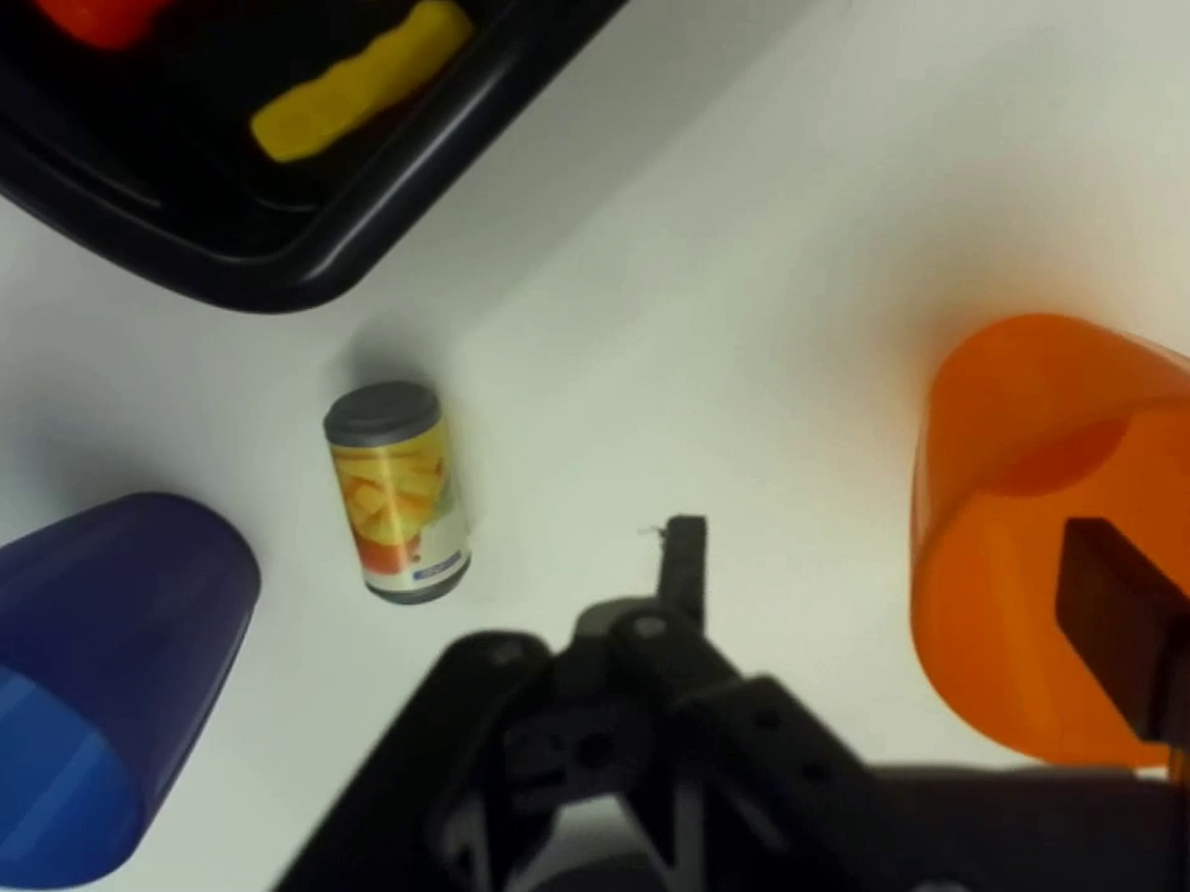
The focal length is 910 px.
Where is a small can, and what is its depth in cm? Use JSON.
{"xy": [397, 496], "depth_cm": 22.0}
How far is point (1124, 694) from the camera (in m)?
0.140
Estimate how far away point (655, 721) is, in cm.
10.7
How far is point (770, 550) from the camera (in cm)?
25.1
